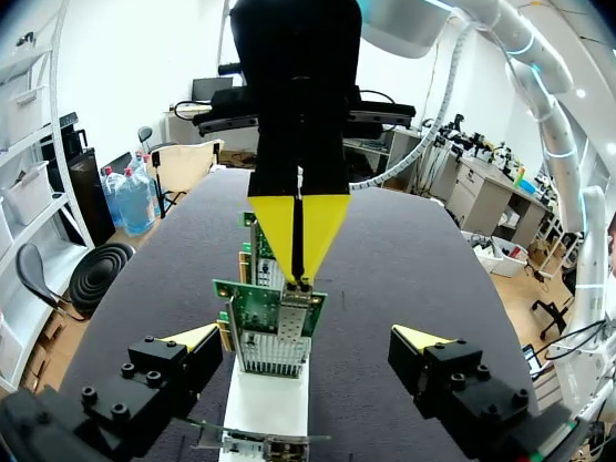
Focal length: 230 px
<question>From the camera's point of view, which is nearer: the spot at [119, 317] or the spot at [500, 253]?</question>
<answer>The spot at [119, 317].</answer>
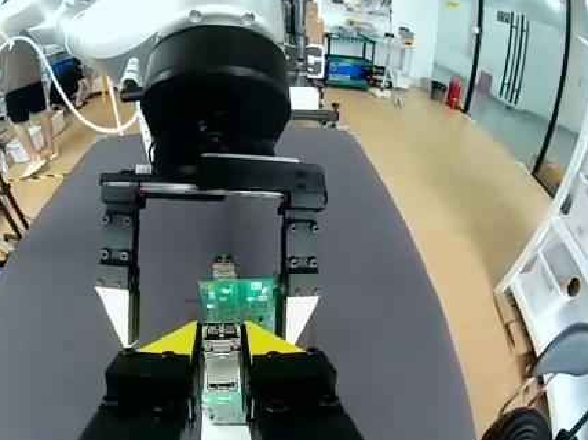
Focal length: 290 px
<question>From the camera's point of view, which is nearer: the spot at [196, 206] or the spot at [55, 139]?</question>
<answer>The spot at [196, 206].</answer>
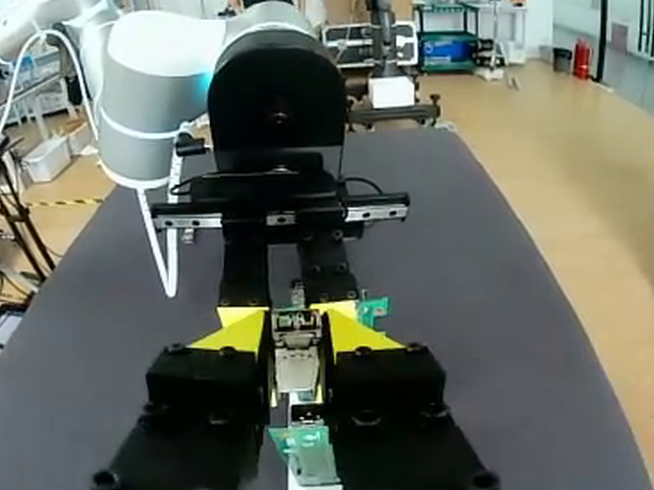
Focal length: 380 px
<question>From the camera's point of view, which is nearer: the spot at [541, 6] or the spot at [105, 190]?</question>
<answer>The spot at [105, 190].</answer>
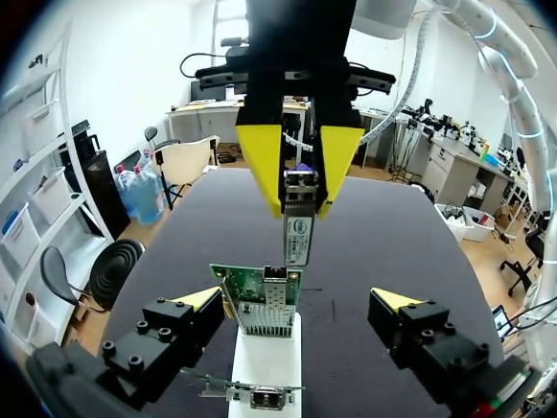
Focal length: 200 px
<question>From the camera's point of view, which is nearer: the spot at [125, 167] or the spot at [389, 218]?</question>
<answer>The spot at [389, 218].</answer>
